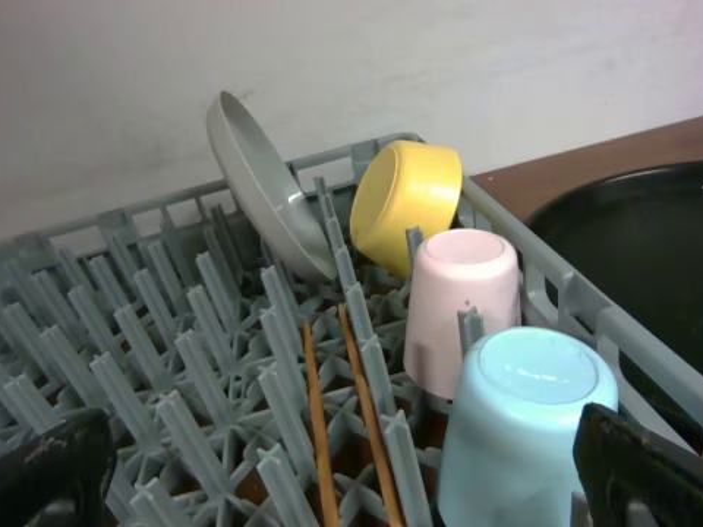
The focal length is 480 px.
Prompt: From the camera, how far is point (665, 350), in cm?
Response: I'd estimate 18.5 centimeters.

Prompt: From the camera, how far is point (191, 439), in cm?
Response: I'd estimate 24.6 centimeters.

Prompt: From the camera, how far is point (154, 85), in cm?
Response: I'd estimate 53.5 centimeters.

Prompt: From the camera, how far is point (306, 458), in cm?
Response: I'd estimate 26.6 centimeters.

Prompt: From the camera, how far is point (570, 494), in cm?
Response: I'd estimate 16.7 centimeters.

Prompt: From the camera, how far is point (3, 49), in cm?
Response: I'd estimate 50.1 centimeters.

